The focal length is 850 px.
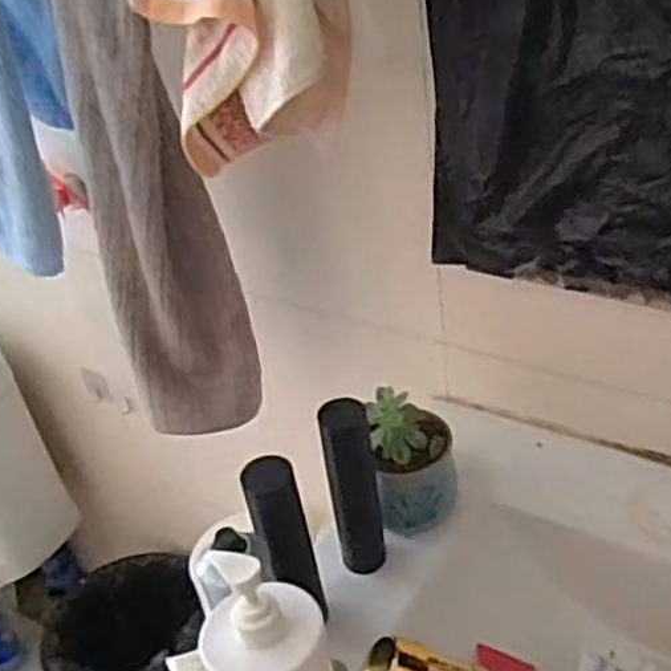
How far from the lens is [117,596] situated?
149.6cm

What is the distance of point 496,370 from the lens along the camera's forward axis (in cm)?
88.3

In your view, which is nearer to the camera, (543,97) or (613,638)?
(543,97)

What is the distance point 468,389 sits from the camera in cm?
91.4

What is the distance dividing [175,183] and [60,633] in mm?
857

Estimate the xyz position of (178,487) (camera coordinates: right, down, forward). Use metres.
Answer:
(-0.242, 0.238, 1.341)

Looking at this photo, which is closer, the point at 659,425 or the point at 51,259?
the point at 659,425

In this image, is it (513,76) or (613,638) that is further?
(613,638)

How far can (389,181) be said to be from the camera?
826 mm

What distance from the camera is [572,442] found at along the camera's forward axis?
85.8cm

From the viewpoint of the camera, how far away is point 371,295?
2.981 ft

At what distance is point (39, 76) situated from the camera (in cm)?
92.1

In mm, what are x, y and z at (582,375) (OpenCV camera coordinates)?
(246, 40, 830)

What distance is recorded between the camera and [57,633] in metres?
1.350

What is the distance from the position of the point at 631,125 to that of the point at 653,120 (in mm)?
18

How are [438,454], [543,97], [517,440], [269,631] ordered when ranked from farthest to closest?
1. [517,440]
2. [438,454]
3. [543,97]
4. [269,631]

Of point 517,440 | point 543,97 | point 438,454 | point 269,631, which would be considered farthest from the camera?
point 517,440

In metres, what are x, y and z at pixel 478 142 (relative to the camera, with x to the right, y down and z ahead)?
(0.121, -0.161, 0.728)

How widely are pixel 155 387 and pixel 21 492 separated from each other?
0.654 metres

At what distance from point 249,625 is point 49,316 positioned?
35.15 inches

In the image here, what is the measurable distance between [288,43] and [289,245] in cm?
44.0

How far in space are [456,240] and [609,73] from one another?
0.207m

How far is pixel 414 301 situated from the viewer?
888 millimetres
